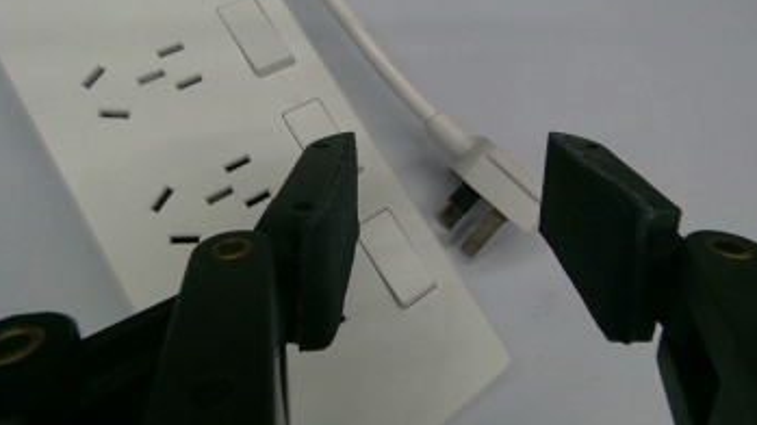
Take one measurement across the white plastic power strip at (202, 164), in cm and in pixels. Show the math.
Actual size ≈ 8.4 cm
Edge pixels: (96, 234), (332, 81)
Apparent size = √((332 - 96)² + (234 - 81)²) = 281 px
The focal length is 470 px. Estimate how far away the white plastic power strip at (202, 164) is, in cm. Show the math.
Depth = focal length × actual size / apparent size = 470 × 8.4 / 281 = 14.0 cm
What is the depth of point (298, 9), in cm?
19.3
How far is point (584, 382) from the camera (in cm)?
17.6
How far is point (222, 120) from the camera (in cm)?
14.8
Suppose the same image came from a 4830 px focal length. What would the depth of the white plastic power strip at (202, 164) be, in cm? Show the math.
Depth = focal length × actual size / apparent size = 4830 × 8.4 / 281 = 144.4 cm
